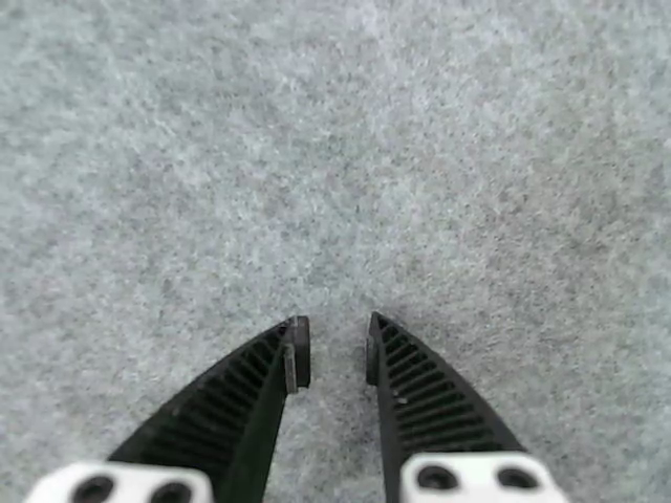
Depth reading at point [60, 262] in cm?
12.4 cm
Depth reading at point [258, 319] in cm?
13.0 cm
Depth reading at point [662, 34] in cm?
12.9 cm
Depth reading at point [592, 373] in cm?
13.9 cm
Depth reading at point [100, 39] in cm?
11.9 cm
